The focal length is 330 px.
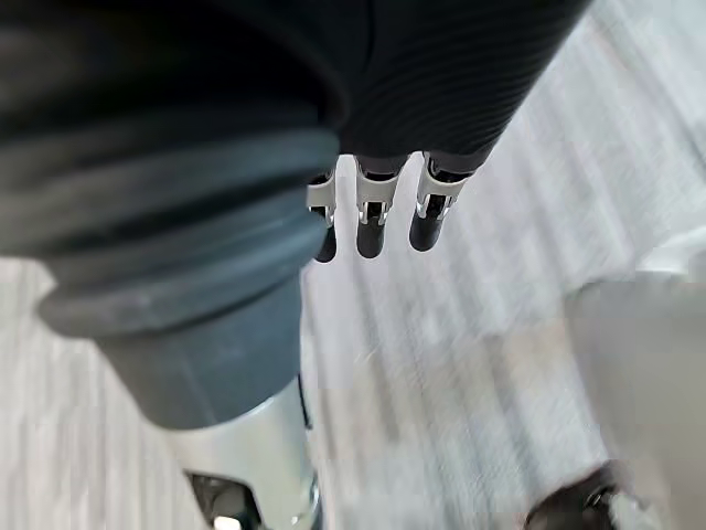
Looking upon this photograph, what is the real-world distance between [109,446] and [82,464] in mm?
117

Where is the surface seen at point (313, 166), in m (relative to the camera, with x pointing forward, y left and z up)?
(0.062, 0.006, 0.021)

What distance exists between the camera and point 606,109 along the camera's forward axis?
1.627 feet

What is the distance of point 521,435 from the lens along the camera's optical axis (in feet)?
1.593

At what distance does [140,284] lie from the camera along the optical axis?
0.163ft

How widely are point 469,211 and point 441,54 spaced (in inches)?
21.24

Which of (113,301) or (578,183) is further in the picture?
(578,183)

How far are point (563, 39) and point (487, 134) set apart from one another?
0.97 inches

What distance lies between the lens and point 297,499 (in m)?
0.072

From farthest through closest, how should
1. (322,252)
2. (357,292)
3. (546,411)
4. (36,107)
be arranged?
1. (357,292)
2. (546,411)
3. (322,252)
4. (36,107)

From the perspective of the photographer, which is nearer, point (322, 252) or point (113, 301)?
point (113, 301)

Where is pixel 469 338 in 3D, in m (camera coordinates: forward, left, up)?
(0.528, -0.197, -0.093)

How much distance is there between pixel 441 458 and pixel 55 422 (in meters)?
1.036

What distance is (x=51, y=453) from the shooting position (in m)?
0.905

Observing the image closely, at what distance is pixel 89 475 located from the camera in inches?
33.08

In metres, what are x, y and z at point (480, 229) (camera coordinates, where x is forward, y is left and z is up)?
(0.547, -0.222, 0.083)

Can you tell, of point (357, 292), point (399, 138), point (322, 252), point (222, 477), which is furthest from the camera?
point (357, 292)

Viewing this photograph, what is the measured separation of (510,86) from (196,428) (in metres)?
0.089

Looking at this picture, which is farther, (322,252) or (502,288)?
(502,288)

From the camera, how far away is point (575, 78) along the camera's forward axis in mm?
518

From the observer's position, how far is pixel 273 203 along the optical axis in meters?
0.057

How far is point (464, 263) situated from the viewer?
54.9cm

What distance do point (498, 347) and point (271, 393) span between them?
1.703ft
